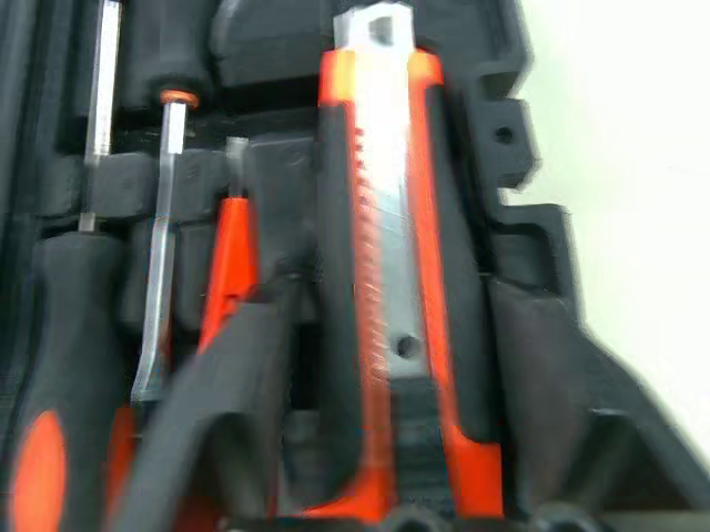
The spot at pixel (84, 105) and the spot at pixel (549, 237): distance in inches?
=> 5.4 inches
Is the spot at pixel (84, 105) more in the foreground than the spot at pixel (549, 237)? Write 1 for yes and 0 for no.
=> 0
How far away does the spot at pixel (669, 72) sit from the point where this was shot in inches?
=> 5.2 inches
what depth is the spot at pixel (433, 145) at
Answer in inches.
=> 4.1 inches
